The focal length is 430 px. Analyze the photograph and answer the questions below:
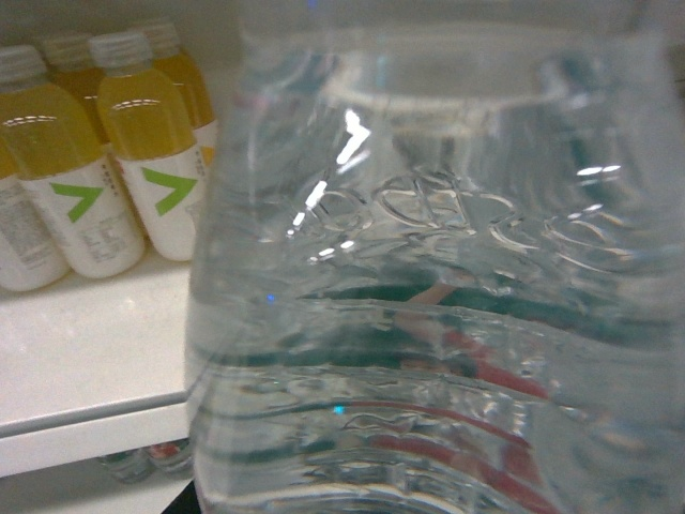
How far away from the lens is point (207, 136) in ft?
1.242

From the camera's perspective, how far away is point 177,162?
34.2 centimetres

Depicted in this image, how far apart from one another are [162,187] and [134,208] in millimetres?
64

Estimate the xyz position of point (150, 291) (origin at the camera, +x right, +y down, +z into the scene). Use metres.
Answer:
(-0.173, 0.020, 0.369)

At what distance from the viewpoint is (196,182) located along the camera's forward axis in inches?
14.09

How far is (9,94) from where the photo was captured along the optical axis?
1.005 ft

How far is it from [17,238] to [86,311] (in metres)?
0.082

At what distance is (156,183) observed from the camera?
0.343 meters

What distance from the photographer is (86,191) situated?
0.342 meters

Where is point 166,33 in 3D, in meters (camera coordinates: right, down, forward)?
(-0.152, -0.194, 0.350)

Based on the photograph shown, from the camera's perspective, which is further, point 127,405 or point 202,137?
point 202,137

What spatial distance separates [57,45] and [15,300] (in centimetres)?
21.9

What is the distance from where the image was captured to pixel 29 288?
0.379m

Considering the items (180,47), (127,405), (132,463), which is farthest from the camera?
(132,463)

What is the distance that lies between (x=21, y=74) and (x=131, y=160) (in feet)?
0.293

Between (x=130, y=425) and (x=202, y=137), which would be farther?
(x=202, y=137)

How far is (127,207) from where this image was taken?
1.239 ft

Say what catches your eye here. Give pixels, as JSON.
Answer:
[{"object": "water", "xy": [428, 322]}]
